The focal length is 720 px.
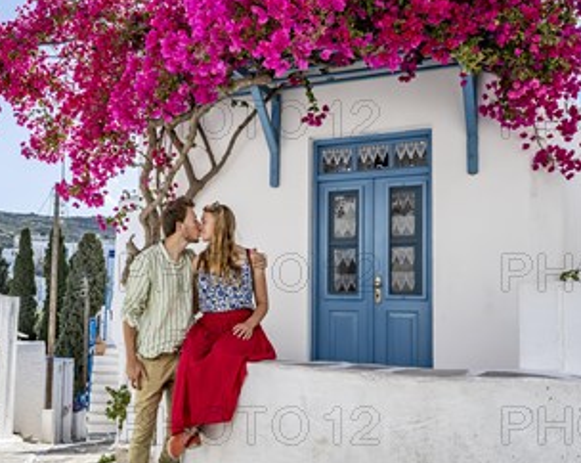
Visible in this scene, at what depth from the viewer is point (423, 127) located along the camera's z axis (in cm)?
629

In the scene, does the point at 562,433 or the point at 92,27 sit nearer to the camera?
the point at 562,433

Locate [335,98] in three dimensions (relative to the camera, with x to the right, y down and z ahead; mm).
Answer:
(418, -1230, 6686)

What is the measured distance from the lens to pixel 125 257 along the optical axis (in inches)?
290

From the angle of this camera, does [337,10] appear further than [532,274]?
No

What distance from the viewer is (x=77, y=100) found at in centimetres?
630

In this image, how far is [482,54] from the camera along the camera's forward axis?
16.9 feet

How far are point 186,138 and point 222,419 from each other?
3.09 metres

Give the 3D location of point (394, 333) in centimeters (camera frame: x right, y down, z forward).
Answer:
(93, 91, 635)

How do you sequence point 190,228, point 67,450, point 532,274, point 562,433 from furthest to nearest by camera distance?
point 67,450 → point 532,274 → point 190,228 → point 562,433

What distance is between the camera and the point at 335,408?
423 cm

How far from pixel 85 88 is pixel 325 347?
313 cm

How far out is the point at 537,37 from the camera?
201 inches

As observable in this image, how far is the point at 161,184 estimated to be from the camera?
22.7ft

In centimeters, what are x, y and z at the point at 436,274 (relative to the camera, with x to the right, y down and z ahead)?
(125, 37, 613)

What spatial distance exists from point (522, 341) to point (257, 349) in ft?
5.82

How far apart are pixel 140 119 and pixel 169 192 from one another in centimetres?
106

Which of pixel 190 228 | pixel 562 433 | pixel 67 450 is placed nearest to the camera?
pixel 562 433

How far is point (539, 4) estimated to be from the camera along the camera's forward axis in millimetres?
5094

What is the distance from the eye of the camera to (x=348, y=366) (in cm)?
462

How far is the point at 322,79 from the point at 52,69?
2576 mm

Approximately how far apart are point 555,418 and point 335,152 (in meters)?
3.44

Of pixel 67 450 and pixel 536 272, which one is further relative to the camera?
pixel 67 450
